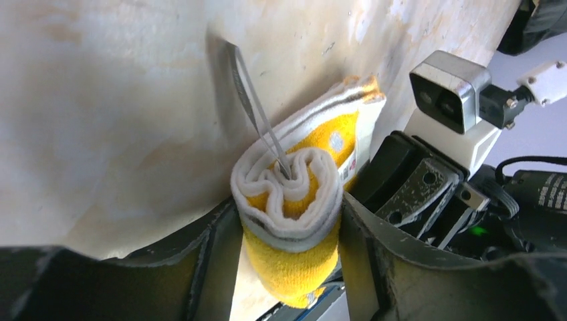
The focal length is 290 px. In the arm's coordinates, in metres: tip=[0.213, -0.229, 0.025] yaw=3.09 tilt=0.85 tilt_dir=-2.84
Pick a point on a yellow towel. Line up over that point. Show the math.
Yellow towel: pixel (294, 200)
Going straight down, the gripper lands at: (261, 180)
Error right in the image ≈ -0.010 m (measured parallel to the ground, though from here the point appears right of the landing spot)
Error up in the image ≈ 0.014 m (measured parallel to the ground, though from here the point appears below the landing spot)
Image right, in the arm's axes = (cos(yaw), sin(yaw)) = (cos(3.09), sin(3.09)) = (-0.999, 0.052)
Image up, in the arm's axes = (-sin(yaw), cos(yaw)) = (-0.052, -0.999)
Move = error right × image right + error up × image up = -0.010 × (-0.999, 0.052) + 0.014 × (-0.052, -0.999) = (0.009, -0.015) m
Target = tip + move = (0.213, -0.229) + (0.009, -0.015) = (0.222, -0.244) m
Length of the move = √(0.009² + (-0.015)²) = 0.017 m
Lined up to begin with (within 0.02 m)? 0.017 < 0.02, so yes
